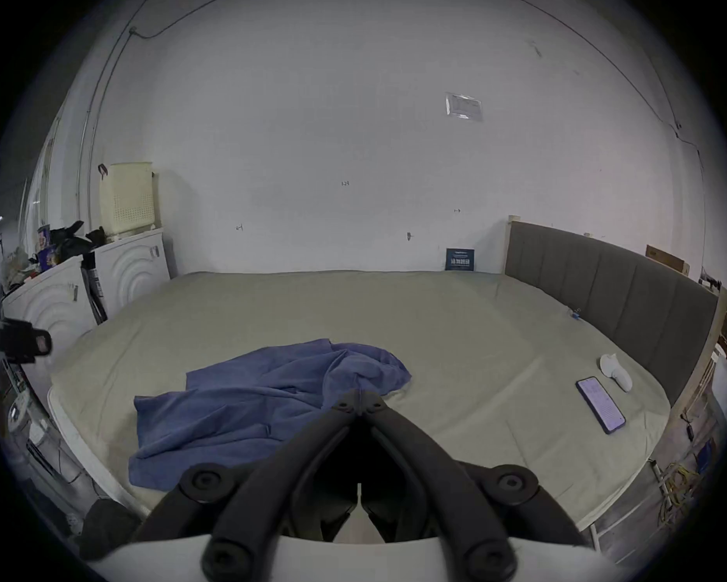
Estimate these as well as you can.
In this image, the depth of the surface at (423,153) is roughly 0.995 m.
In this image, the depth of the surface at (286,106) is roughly 0.905 m.
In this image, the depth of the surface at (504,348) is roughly 0.479 m.
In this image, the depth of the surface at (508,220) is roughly 1.081 m.
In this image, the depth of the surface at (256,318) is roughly 0.650 m.
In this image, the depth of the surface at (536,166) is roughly 0.953 m.
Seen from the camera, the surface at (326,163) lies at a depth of 1.029 m.
